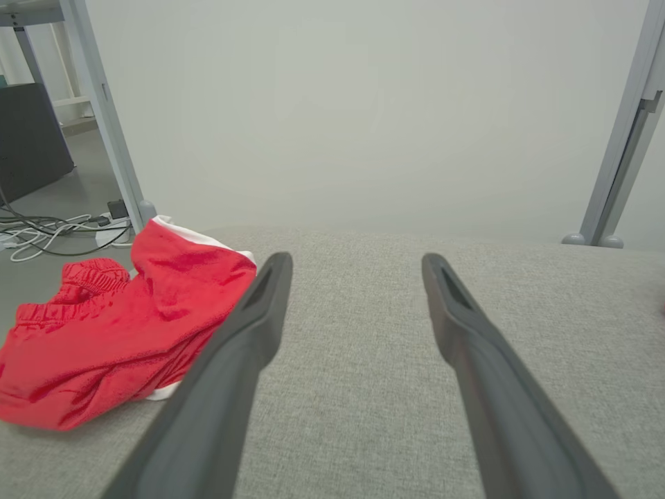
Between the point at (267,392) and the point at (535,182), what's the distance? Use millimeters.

~588 millimeters

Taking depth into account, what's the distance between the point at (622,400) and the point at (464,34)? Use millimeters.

~541 millimeters

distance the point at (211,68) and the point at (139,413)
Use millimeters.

~635 millimeters

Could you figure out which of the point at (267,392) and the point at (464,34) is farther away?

the point at (464,34)

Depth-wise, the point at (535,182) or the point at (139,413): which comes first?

the point at (139,413)

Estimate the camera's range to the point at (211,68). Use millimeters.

~658 millimeters

